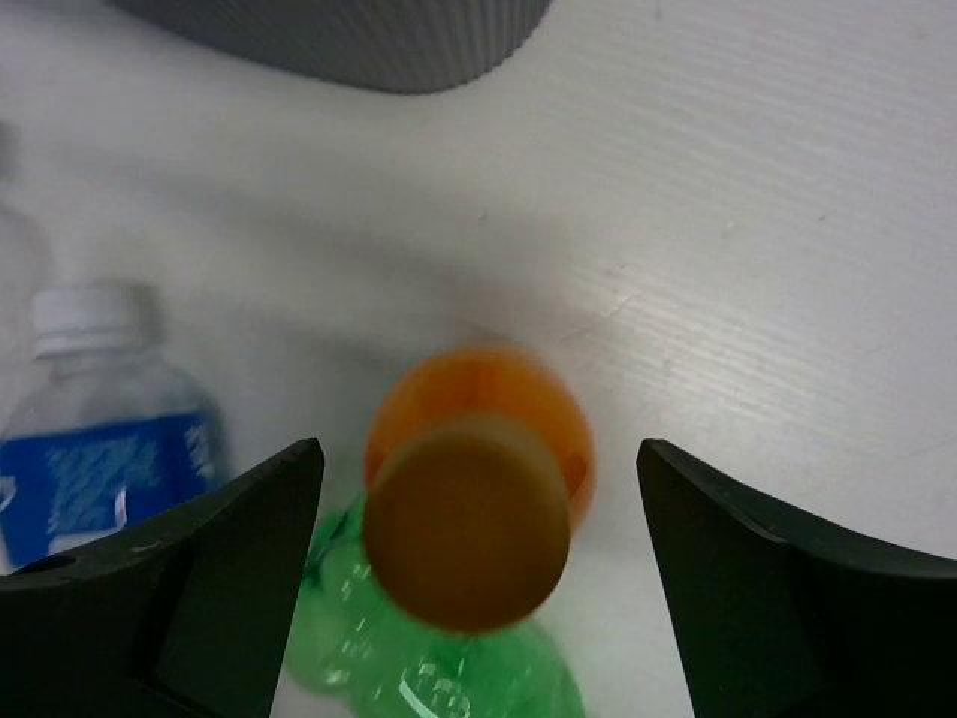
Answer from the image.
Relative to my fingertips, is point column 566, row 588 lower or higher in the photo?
lower
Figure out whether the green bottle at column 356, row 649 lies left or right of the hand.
left
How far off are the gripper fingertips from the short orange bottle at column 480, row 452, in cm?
4.7
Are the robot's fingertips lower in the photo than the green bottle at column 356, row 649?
no
